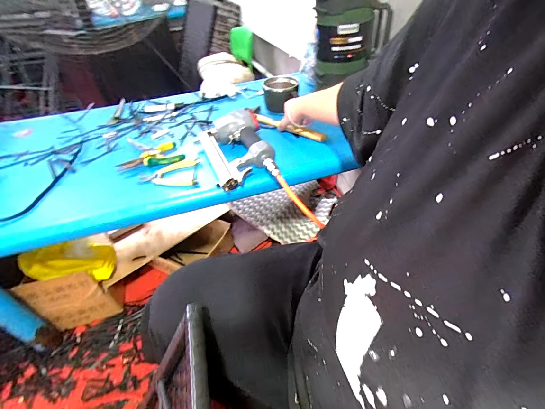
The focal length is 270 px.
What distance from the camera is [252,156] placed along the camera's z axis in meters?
0.575

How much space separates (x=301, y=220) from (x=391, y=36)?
673 mm

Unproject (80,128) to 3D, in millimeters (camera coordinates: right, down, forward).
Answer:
(-587, -232, 817)

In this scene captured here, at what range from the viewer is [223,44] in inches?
80.48

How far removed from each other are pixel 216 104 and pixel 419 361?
89.4 cm

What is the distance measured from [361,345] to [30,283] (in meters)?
0.901

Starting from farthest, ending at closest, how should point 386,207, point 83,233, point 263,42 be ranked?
1. point 263,42
2. point 83,233
3. point 386,207

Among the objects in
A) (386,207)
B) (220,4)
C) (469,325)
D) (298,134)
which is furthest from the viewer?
(220,4)

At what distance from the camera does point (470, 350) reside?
139 millimetres

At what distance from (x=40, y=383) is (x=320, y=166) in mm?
986

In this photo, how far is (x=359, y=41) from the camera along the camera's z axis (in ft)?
2.222

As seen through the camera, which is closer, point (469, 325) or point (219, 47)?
point (469, 325)

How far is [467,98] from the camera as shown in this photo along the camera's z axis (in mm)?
157

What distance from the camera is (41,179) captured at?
25.37 inches

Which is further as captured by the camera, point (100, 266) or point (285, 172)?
point (100, 266)

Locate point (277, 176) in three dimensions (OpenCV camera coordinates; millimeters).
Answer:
(11, -57, 536)

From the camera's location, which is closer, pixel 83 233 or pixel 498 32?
pixel 498 32

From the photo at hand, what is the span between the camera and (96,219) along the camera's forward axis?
522mm

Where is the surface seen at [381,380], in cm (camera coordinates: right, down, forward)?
(6.9, 11.2, 17.1)

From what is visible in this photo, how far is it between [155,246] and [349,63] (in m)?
0.835

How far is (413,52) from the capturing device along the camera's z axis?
24.1cm

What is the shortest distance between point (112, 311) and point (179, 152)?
0.609 metres

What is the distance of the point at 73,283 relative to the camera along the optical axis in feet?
2.488
